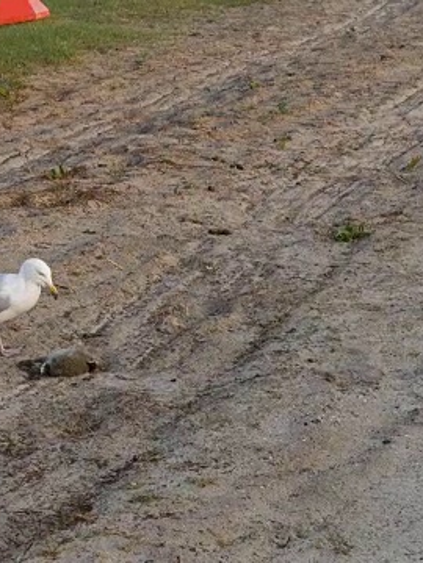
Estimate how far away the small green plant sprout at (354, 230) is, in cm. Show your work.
Opposite edges: (331, 237), (368, 225)
True size ≈ 20.8 cm
Apparent size = √((368 - 331)² + (237 - 225)²) = 39 px
Focal length ≈ 1490 px
Depth = focal length × true size / apparent size = 1490 × 20.8 / 39 = 794.7 cm
